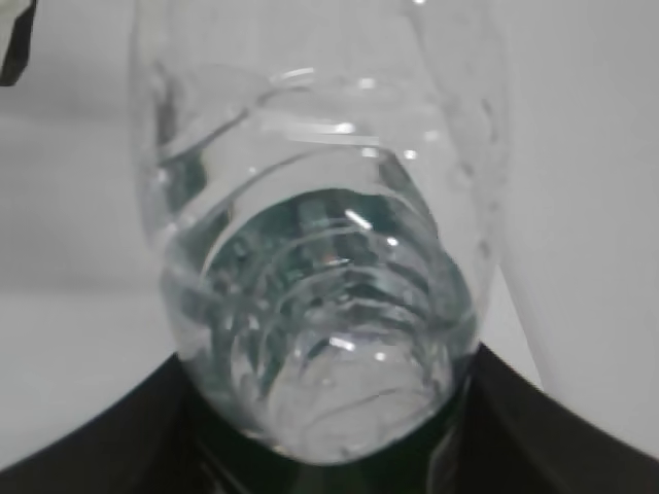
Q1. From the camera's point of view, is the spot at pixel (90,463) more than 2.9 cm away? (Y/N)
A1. Y

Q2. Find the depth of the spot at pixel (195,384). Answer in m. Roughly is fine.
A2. Maybe 0.09 m.

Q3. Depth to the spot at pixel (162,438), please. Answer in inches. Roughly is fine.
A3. 3 in or so.

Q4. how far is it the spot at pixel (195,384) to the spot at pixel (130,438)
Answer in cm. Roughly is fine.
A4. They're about 2 cm apart.

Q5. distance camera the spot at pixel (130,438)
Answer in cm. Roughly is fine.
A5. About 7 cm from the camera.

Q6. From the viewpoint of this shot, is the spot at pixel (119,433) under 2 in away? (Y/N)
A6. N

